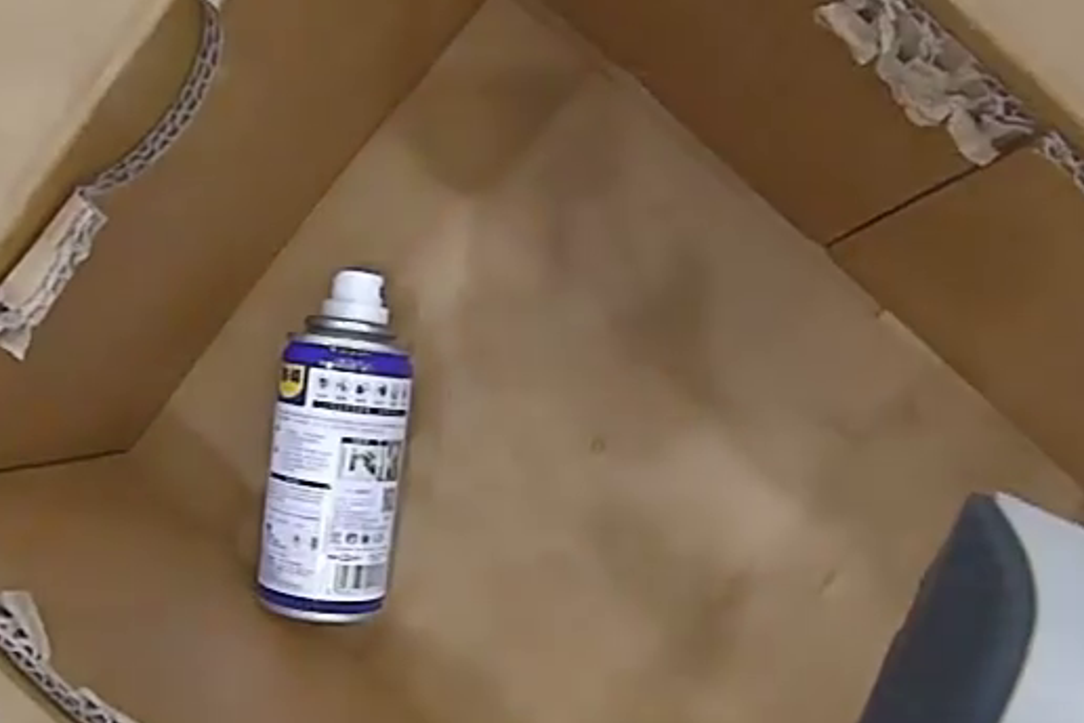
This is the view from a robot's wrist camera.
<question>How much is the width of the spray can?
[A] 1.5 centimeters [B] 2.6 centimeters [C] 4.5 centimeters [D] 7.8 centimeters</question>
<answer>[C]</answer>
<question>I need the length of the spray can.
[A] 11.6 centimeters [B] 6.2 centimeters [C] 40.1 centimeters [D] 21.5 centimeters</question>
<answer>[A]</answer>
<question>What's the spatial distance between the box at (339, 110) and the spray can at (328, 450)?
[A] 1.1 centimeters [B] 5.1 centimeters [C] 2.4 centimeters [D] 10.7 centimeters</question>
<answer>[D]</answer>
